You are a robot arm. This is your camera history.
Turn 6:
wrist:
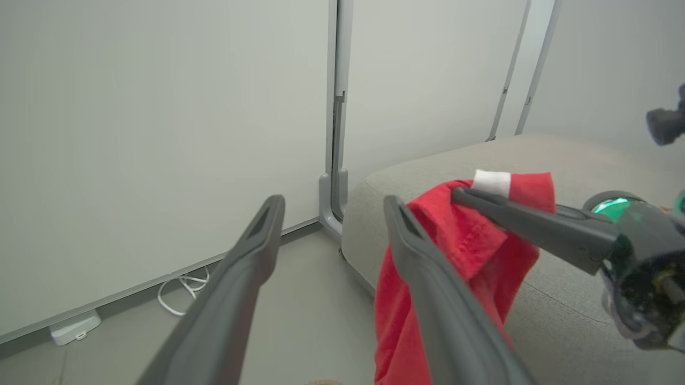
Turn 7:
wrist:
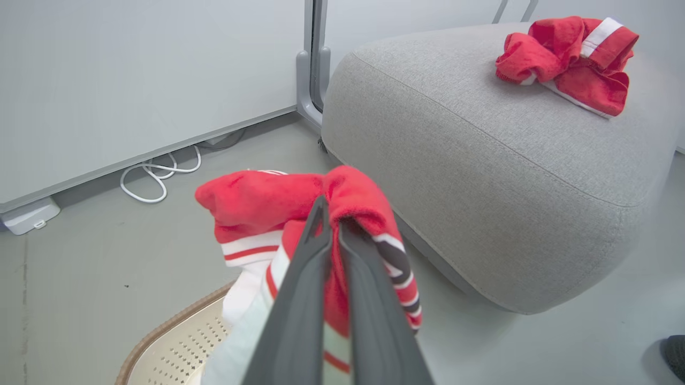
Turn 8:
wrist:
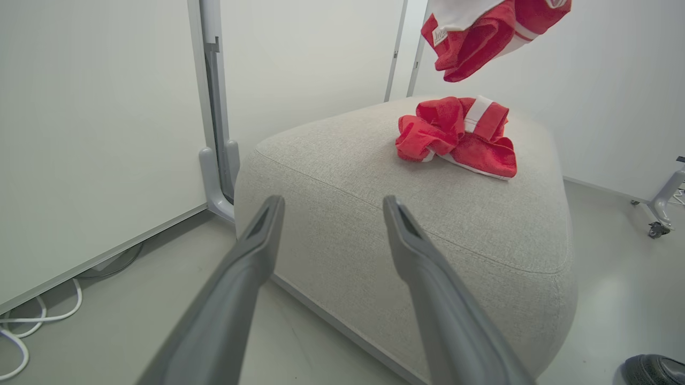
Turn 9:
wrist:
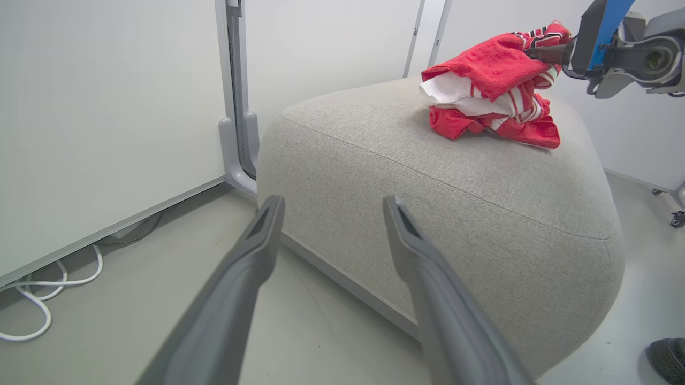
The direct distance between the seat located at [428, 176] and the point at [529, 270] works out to 146 millimetres.
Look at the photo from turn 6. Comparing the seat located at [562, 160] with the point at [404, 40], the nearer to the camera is the seat located at [562, 160].
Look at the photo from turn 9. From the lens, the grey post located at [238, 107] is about 710 millimetres away.
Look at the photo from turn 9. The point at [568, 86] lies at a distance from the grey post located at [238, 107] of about 1359 millimetres.
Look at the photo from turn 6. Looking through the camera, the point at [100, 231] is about 543 millimetres away.
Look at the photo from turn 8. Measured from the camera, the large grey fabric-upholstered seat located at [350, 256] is 369 millimetres away.
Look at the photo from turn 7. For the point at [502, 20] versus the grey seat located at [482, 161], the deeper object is the point at [502, 20].
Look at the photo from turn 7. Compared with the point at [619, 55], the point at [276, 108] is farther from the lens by 477 millimetres.
